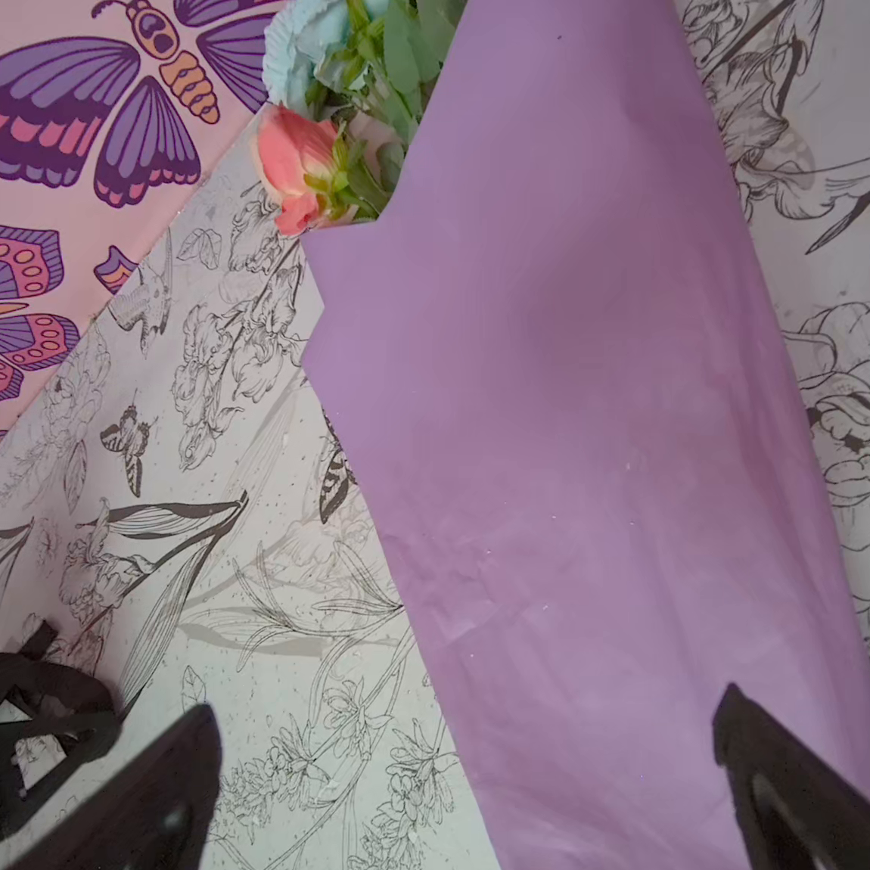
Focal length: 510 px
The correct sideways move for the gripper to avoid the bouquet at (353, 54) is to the right.
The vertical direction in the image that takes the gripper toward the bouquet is up.
